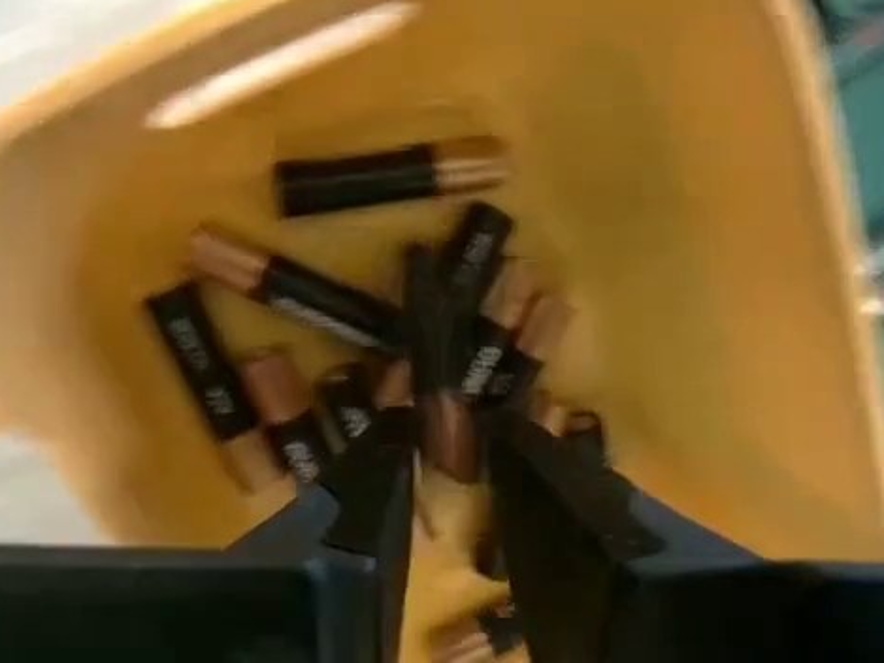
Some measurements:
<question>If a divider were set up midway between the black-and-copper battery seen at (278, 387) and the copper-tipped battery seen at (449, 166), which compartment would the black-and-copper battery seen at (278, 387) end up in, from the camera's view: left or right?</question>
<answer>left</answer>
<question>Measuring each object's horizontal distance from the right edge of the image, which is closer, the black-and-copper battery seen at (278, 387) or the copper-tipped battery seen at (449, 166)?</question>
<answer>the copper-tipped battery</answer>
